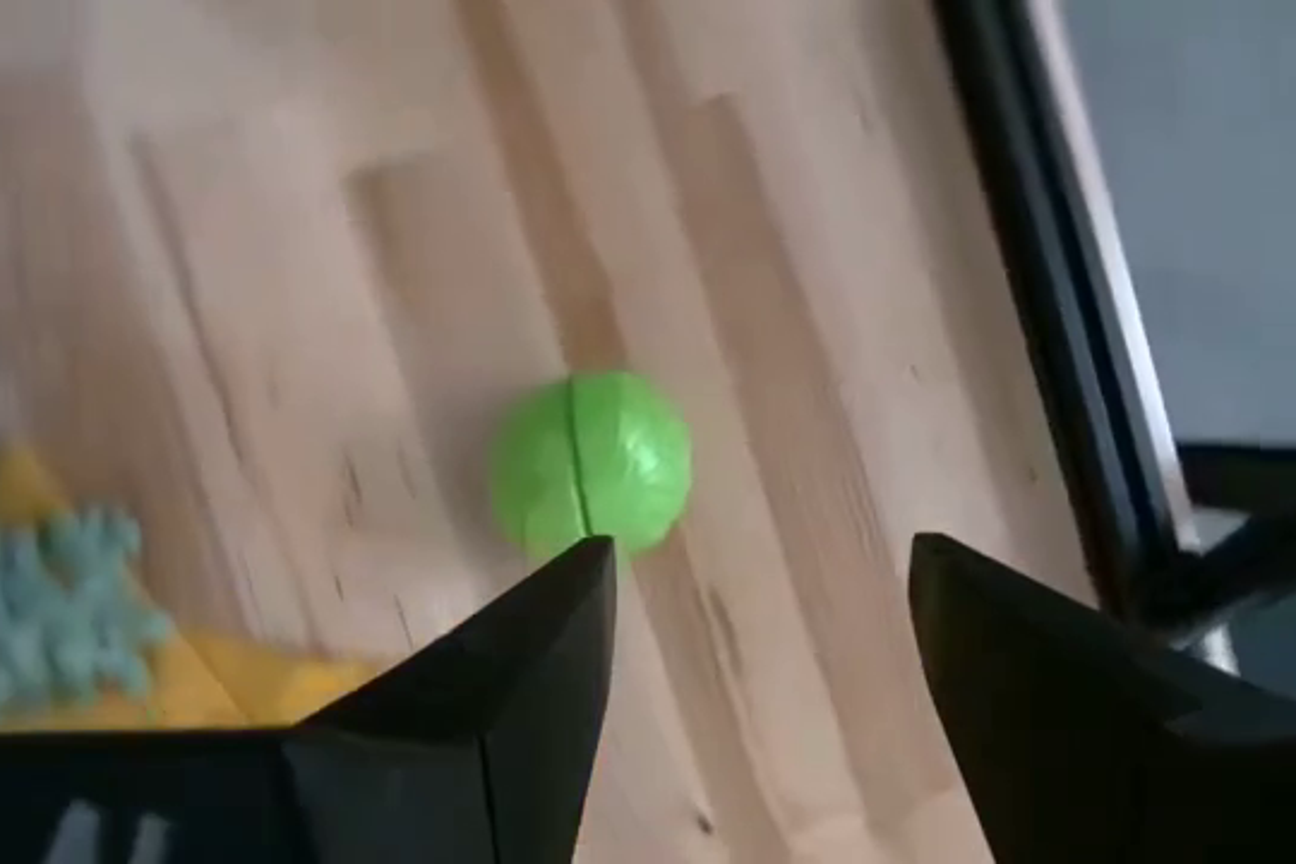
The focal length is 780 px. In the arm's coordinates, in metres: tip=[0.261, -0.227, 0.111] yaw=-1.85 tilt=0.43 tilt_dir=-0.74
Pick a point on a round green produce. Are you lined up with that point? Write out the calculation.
Round green produce: pixel (591, 447)
Going straight down, the gripper lands at: (667, 514)
Offset right in the image ≈ -0.020 m
Offset up in the image ≈ 0.017 m
Image right, in the arm's axes = (cos(yaw), sin(yaw)) = (cos(-1.85), sin(-1.85)) = (-0.276, -0.961)
Image up, in the arm's axes = (-sin(yaw), cos(yaw)) = (0.961, -0.276)
Move = offset right × image right + offset up × image up = -0.020 × (-0.276, -0.961) + 0.017 × (0.961, -0.276) = (0.022, 0.015) m
New position = tip + move = (0.261, -0.227) + (0.022, 0.015) = (0.283, -0.212) m
Distance to move = √(0.022² + 0.015²) = 0.027 m
Lined up (within 0.02 m)? 0.027 ≥ 0.02, so no
